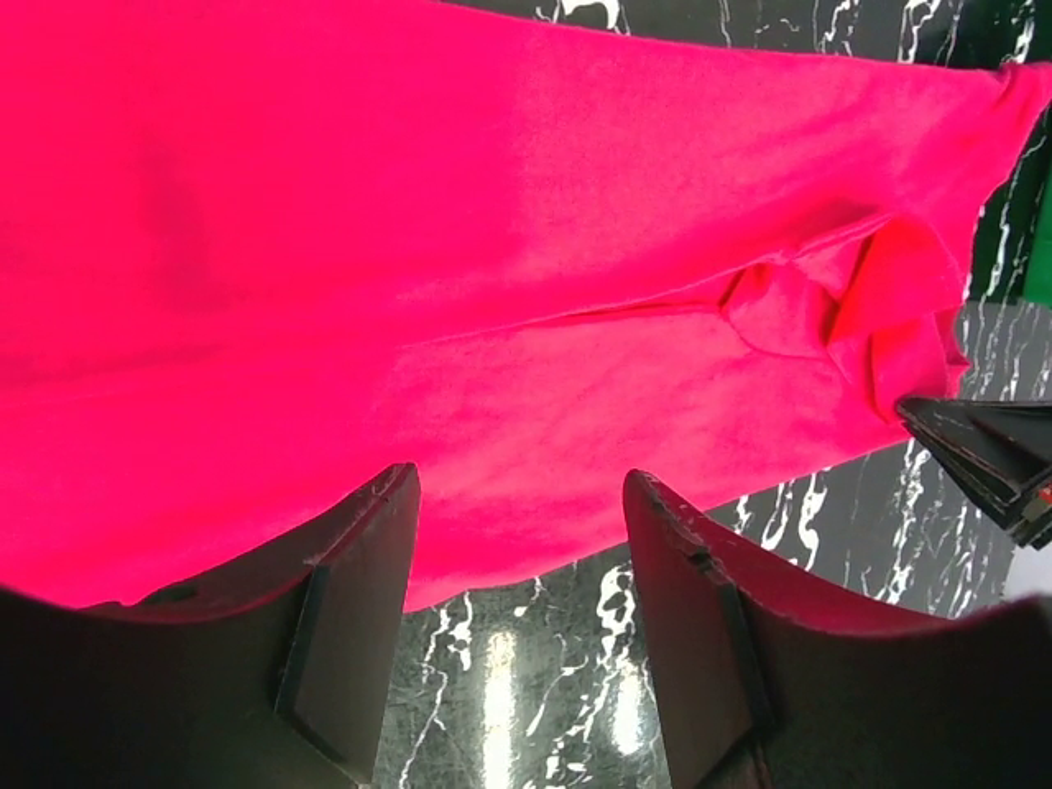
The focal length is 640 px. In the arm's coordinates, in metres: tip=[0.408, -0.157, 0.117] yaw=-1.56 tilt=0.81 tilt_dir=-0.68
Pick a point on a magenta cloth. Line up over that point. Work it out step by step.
Magenta cloth: at (322, 242)
Where the gripper would land: (368, 390)
Error right in the picture ≈ -0.013 m
Error up in the picture ≈ 0.051 m
Picture right, in the arm's axes = (cos(yaw), sin(yaw)) = (cos(-1.56), sin(-1.56)) = (0.011, -1.000)
Picture up, in the arm's axes = (-sin(yaw), cos(yaw)) = (1.000, 0.011)
Move = error right * picture right + error up * picture up = -0.013 * (0.011, -1.000) + 0.051 * (1.000, 0.011) = (0.051, 0.014) m
Goal = tip + move = (0.408, -0.157) + (0.051, 0.014) = (0.459, -0.143) m
Length of the move = sqrt(0.051^2 + 0.014^2) = 0.053 m
Lined up already (within 0.02 m)? 0.053 >= 0.02, so no
